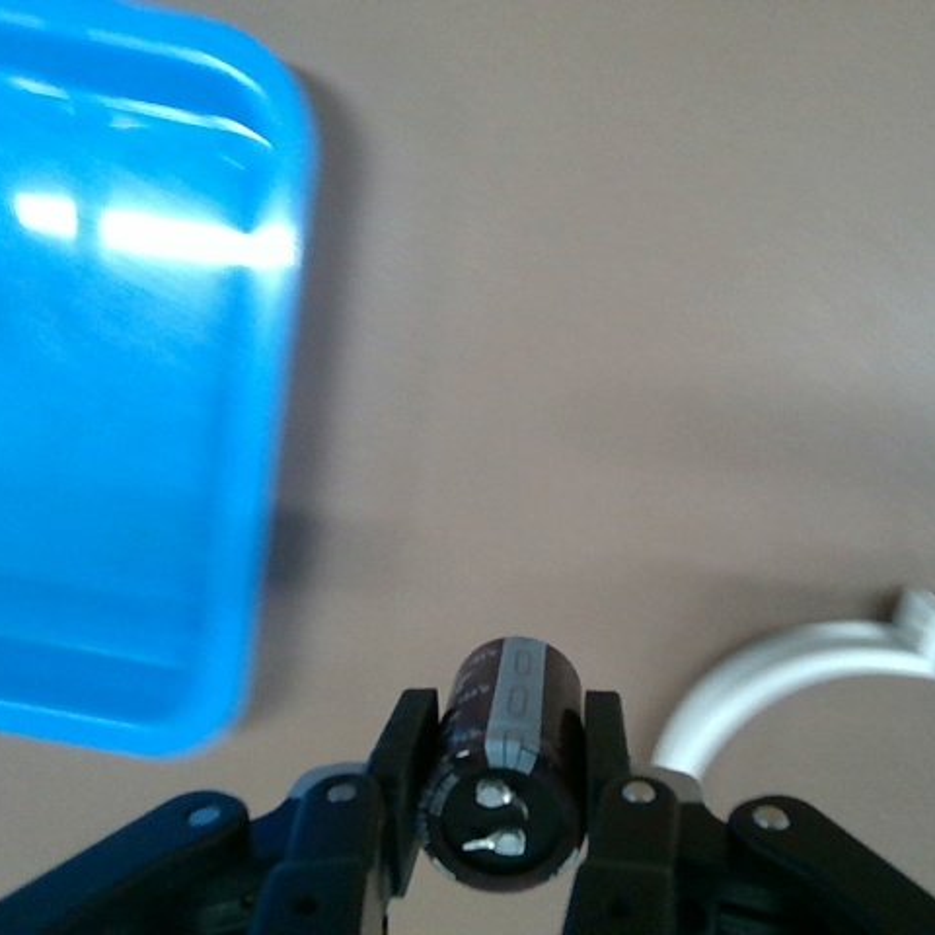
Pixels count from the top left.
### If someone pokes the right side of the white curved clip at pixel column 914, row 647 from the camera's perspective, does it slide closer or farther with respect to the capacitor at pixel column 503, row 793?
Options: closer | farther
closer

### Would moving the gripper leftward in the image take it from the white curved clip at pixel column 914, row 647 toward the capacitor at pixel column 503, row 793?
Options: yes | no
yes

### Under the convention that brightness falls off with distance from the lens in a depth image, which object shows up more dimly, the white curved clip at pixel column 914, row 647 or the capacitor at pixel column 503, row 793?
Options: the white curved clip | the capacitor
the white curved clip

